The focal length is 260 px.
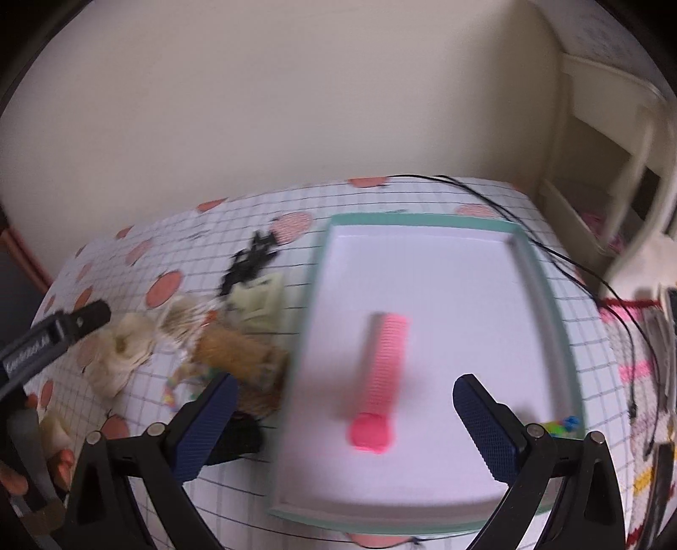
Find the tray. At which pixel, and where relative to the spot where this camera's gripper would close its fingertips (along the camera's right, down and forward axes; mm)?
(423, 220), offset (91, -126, 152)

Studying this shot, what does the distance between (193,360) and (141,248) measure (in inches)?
13.40

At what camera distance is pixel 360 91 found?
31.1 cm

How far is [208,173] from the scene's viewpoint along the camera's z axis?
1.393ft

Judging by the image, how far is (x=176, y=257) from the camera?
0.339m

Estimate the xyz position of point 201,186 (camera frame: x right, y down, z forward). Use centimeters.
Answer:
(-29.4, -23.0, 44.3)

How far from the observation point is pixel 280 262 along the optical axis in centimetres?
29.4

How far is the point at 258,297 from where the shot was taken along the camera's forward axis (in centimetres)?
23.6

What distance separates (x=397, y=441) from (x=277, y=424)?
0.093m

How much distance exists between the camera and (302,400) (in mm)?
195

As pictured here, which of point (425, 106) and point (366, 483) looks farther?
point (425, 106)

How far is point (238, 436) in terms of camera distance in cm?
15.6

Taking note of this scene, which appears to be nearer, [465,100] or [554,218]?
[465,100]

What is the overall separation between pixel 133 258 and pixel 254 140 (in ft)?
1.030

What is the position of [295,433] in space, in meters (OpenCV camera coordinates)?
(-0.036, 0.103, 0.178)

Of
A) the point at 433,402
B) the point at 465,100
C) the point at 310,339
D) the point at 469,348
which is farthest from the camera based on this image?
the point at 465,100

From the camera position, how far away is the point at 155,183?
425 mm

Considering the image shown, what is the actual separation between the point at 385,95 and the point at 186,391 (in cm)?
47.3
